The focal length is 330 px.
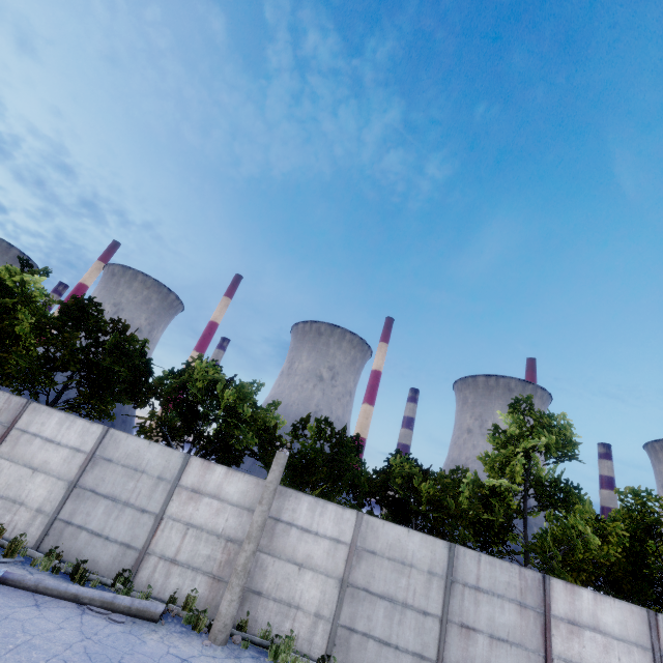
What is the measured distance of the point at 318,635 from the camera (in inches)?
356

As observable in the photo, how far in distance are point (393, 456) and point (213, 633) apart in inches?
336

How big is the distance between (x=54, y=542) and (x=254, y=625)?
20.9ft

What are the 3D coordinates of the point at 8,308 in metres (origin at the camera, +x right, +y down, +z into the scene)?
(-16.70, -1.21, 17.16)

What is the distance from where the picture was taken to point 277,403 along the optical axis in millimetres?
20734

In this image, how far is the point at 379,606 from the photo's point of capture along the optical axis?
936 cm

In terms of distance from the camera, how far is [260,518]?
9250mm

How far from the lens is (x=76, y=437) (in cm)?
1109

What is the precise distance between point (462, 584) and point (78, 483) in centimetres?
1221

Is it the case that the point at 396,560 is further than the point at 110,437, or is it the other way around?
the point at 110,437

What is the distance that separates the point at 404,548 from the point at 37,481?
11646mm

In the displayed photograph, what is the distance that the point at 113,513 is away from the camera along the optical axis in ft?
33.4

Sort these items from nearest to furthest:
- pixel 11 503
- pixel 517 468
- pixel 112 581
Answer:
pixel 112 581 → pixel 11 503 → pixel 517 468

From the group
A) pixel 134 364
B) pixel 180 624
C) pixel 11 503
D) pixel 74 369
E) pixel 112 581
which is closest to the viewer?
pixel 180 624

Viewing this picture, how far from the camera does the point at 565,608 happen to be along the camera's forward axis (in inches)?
376

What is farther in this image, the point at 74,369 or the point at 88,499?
the point at 74,369

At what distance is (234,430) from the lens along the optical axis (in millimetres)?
16344

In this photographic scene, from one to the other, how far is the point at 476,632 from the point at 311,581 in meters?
4.77

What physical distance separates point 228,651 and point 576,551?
1105 cm

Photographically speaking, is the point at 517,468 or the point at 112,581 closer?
the point at 112,581

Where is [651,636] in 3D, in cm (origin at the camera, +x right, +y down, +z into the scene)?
(901, 860, 934)

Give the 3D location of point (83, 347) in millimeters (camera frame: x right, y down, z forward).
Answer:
(-14747, 954, 19703)

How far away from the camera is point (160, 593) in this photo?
30.7 ft
